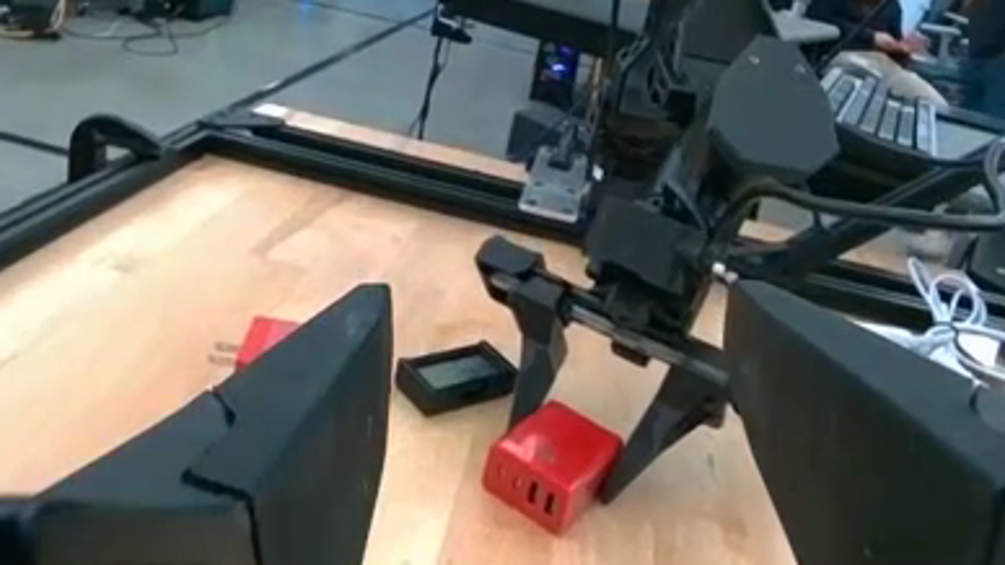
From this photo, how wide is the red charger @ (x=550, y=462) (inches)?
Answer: 2
